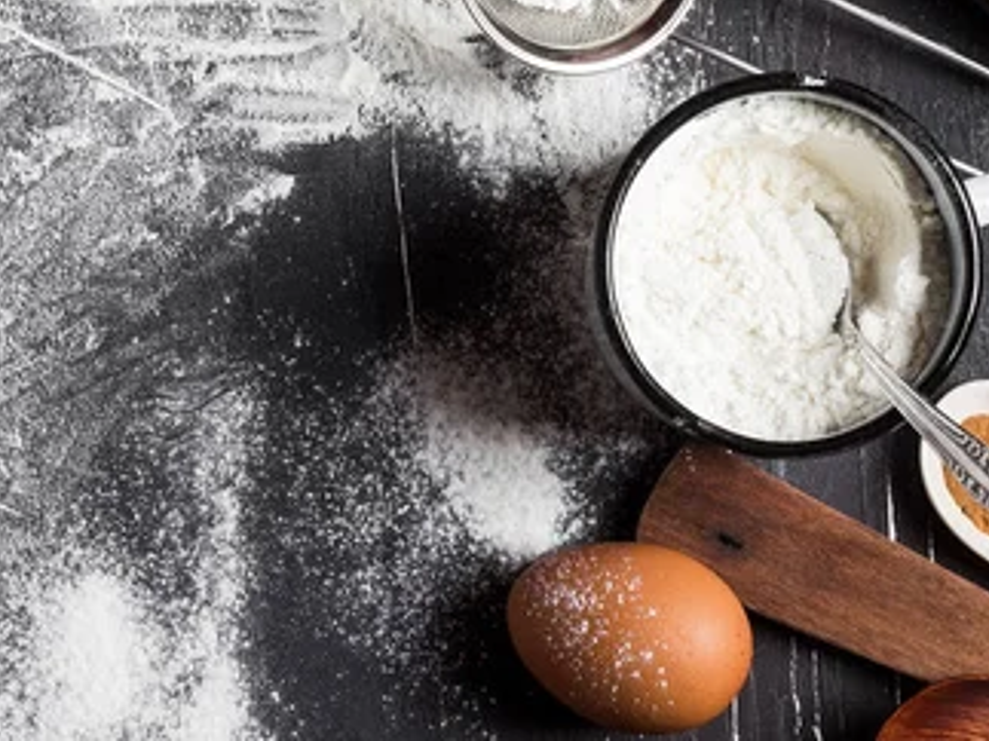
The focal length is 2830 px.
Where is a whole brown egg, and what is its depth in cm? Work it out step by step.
Pixel: (632, 635)
Edge pixels: (512, 598), (745, 672)
Size in pixels = sqrt((745 - 512)^2 + (672 - 598)^2) = 244 px
Physical size ≈ 5.6 cm
Depth = focal length * physical size / size in pixels = 2830 * 5.6 / 244 = 65.0 cm
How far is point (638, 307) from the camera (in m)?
0.67
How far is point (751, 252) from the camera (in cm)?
66.9
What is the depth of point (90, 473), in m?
0.69
